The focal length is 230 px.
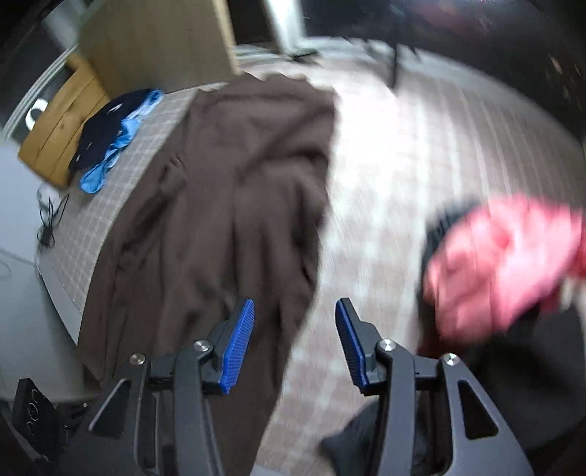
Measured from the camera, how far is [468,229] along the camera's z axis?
149 millimetres

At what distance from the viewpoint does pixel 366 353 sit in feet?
0.24

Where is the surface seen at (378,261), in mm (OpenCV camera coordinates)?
(93, 20, 230)

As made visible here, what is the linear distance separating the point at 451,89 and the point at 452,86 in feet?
0.04

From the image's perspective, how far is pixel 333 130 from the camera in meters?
0.27

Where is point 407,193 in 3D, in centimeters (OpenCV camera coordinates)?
(14.2, -6.1, 24.6)

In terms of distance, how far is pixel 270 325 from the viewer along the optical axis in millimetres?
217

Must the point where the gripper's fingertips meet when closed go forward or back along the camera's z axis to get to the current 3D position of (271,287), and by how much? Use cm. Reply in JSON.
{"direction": "forward", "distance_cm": 9.7}

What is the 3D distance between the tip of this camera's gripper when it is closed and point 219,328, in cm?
5.1

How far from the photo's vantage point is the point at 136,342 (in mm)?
228

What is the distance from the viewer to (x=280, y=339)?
214mm

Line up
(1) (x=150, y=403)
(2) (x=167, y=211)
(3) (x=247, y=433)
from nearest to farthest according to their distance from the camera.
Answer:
(1) (x=150, y=403), (3) (x=247, y=433), (2) (x=167, y=211)

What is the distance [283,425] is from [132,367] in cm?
21.3

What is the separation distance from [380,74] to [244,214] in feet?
1.25

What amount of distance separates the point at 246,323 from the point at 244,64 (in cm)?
53.3

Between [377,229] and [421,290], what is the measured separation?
0.09m

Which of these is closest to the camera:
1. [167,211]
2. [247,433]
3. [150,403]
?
[150,403]

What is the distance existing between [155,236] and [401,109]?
0.42m

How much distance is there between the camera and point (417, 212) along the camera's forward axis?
9.31 inches

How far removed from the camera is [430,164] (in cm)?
25.1

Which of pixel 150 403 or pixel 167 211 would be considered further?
pixel 167 211

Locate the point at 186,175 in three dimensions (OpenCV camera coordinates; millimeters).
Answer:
(-144, -92, 275)

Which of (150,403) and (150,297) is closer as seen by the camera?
(150,403)

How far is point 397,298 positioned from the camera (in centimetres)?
21.3

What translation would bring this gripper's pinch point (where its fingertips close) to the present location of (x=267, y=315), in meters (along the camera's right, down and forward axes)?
(-0.026, 0.037, 0.091)

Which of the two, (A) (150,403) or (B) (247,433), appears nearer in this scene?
(A) (150,403)

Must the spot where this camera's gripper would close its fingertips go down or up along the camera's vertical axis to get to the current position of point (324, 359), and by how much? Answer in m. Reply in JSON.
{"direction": "down", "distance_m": 0.084}
